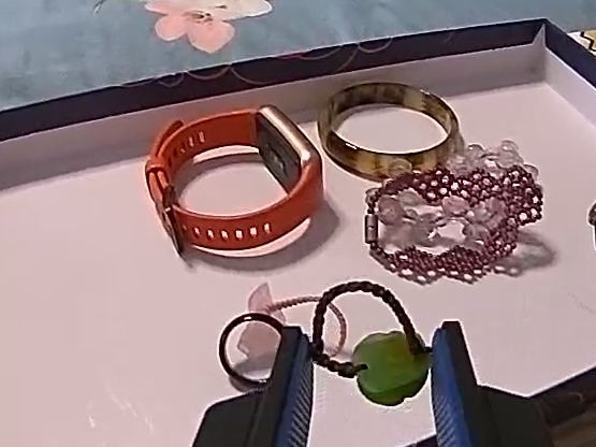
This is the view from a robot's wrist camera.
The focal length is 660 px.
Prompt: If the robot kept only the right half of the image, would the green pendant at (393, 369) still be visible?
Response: Yes.

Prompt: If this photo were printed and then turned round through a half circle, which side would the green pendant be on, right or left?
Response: Left.

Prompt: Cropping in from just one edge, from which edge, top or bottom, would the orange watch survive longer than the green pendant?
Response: Bottom.

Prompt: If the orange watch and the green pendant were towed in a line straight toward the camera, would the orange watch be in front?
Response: No.

